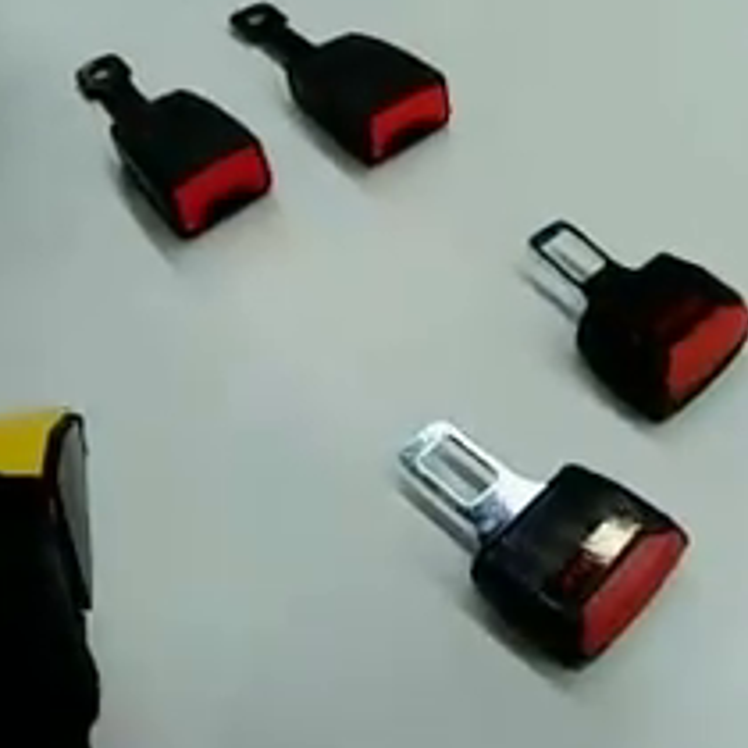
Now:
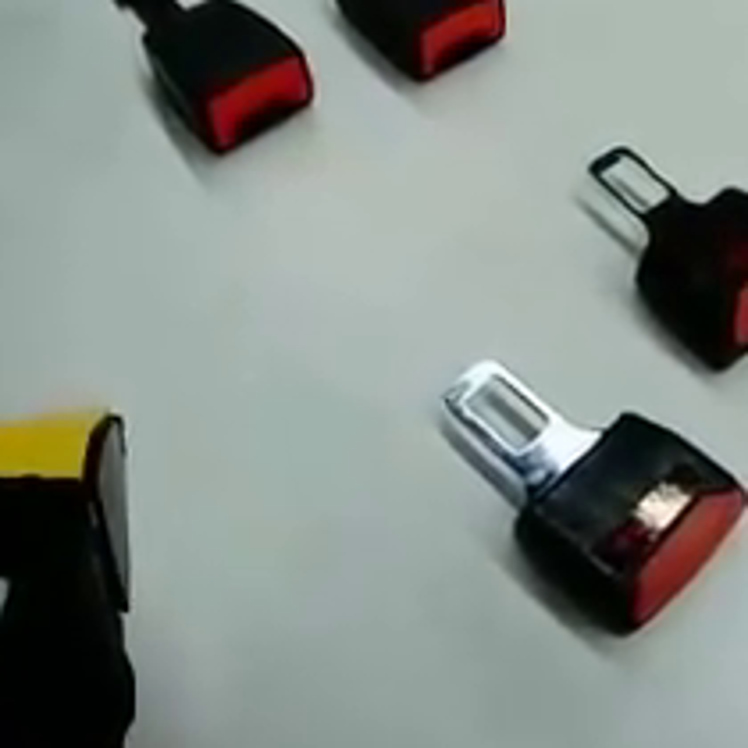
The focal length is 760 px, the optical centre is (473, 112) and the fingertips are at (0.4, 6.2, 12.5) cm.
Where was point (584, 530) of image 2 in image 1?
[533, 571]
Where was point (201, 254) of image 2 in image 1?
[171, 332]
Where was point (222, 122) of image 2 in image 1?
[188, 209]
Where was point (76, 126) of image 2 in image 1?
[49, 212]
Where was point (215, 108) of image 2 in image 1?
[181, 196]
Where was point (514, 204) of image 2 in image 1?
[459, 278]
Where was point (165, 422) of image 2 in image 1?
[141, 484]
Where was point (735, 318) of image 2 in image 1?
[669, 376]
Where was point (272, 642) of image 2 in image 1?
[248, 687]
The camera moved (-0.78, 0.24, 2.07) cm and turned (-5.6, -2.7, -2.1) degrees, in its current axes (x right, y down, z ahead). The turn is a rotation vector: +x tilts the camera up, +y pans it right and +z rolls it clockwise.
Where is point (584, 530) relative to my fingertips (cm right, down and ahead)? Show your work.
In image 1: (533, 571)
Lens distortion: too large to triangulate
Depth by eye ≈ 16.9 cm
Right of the camera ≈ 2.8 cm
Down from the camera ≈ 10.5 cm
Offset = (right, down, depth) - fingertips = (2.8, 10.5, 16.9) - (0.4, 6.2, 12.5) = (2.4, 4.3, 4.4) cm
Would the fingertips close on that exact spot? no
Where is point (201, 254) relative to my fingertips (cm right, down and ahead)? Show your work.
In image 1: (171, 332)
Lens distortion: too large to triangulate
Depth by eye ≈ 25.9 cm
Right of the camera ≈ -9.8 cm
Down from the camera ≈ 5.2 cm
Offset = (right, down, depth) - fingertips = (-9.8, 5.2, 25.9) - (0.4, 6.2, 12.5) = (-10.2, -1.0, 13.4) cm
Would the fingertips close on that exact spot? no
